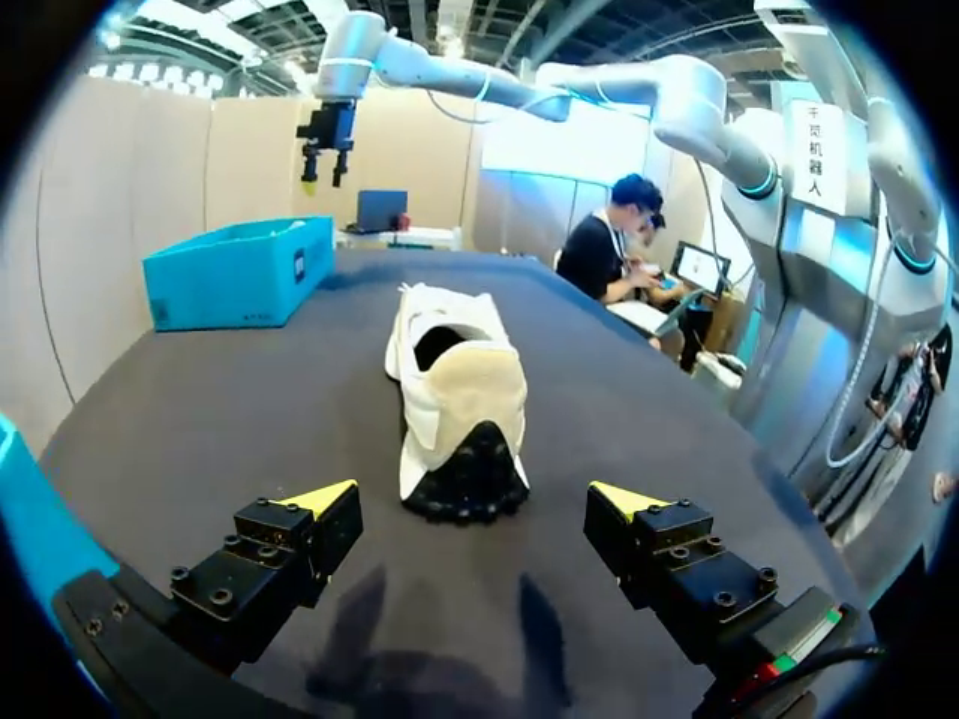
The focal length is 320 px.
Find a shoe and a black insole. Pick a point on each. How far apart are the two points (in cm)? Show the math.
Shoe: pixel (454, 366), depth ≈ 16.3 cm
Black insole: pixel (438, 340), depth ≈ 24.0 cm
Offset in the image plane ≈ 2.6 cm
Depth offset = 24.0 - 16.3 = 7.7 cm
Total distance = sqrt(offset in the image plane^2 + depth offset^2) = sqrt(2.6^2 + 7.7^2) = 8.1 cm
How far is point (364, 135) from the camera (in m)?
1.859
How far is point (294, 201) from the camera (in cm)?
213.7
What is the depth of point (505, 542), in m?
0.188
